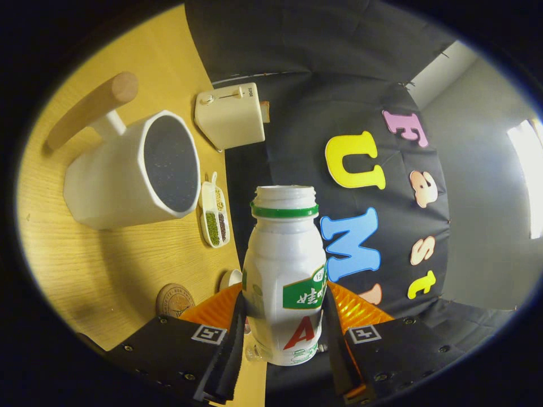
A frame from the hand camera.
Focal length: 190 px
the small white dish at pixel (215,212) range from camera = 41 cm.
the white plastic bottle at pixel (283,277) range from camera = 9 cm.
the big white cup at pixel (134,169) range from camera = 7 cm.
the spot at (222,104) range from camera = 38 cm.
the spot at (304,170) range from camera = 81 cm.
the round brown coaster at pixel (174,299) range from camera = 18 cm.
